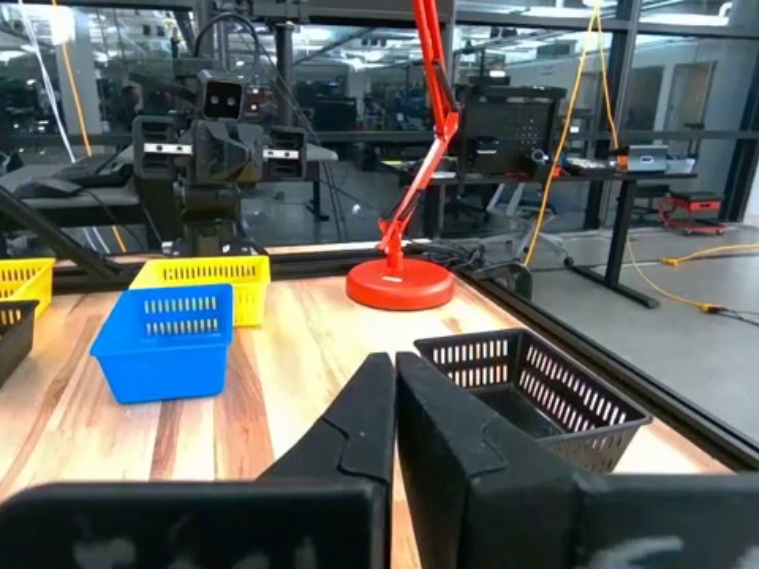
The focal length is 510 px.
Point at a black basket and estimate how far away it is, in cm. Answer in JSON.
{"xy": [513, 370], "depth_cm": 47.9}
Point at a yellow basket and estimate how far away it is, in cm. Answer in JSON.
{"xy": [245, 271], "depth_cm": 66.7}
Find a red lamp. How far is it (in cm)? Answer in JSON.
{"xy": [396, 283], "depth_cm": 67.9}
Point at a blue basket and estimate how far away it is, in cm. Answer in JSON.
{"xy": [185, 372], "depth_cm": 44.3}
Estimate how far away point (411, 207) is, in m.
0.732
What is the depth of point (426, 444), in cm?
7.7
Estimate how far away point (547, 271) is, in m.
3.584
